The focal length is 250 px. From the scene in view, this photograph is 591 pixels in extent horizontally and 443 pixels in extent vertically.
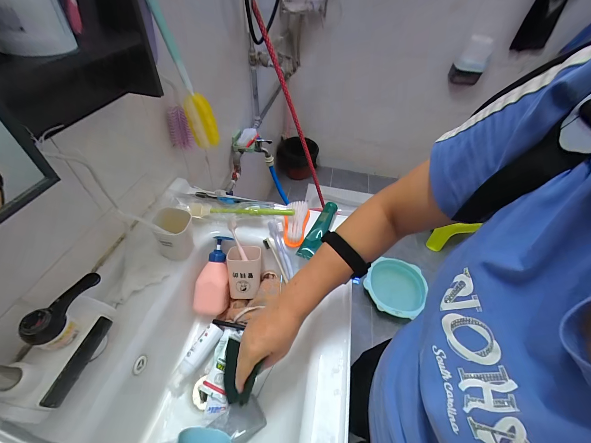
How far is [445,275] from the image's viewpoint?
8.89 inches

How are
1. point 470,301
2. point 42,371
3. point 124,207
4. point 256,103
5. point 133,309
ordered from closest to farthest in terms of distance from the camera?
point 470,301 < point 42,371 < point 133,309 < point 124,207 < point 256,103

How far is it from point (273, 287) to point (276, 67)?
38.62 inches

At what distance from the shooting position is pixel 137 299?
0.464m

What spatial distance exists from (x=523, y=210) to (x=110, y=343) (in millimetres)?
557

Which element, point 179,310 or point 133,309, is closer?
point 133,309

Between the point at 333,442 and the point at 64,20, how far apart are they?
0.608 metres

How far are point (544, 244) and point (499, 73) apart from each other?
69.35 inches

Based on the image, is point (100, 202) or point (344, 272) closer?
point (344, 272)

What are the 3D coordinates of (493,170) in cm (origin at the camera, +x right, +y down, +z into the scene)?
(16.3, -4.2, 20.9)

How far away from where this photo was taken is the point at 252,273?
0.539 m

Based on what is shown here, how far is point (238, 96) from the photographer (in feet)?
3.712

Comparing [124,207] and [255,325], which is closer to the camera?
[255,325]

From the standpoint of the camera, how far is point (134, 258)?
19.85 inches

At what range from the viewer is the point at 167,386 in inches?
18.92

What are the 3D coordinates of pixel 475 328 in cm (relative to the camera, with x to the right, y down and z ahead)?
(13.1, 7.8, 18.5)

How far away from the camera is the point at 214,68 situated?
3.223ft

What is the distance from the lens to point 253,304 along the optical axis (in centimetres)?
54.5

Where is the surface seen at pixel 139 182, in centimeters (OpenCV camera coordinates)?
(-33.2, -8.3, 54.3)

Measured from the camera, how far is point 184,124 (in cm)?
59.3

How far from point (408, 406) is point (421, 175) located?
24.5 centimetres

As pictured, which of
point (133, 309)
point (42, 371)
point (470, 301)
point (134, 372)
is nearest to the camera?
point (470, 301)

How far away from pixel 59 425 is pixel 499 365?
0.525 m
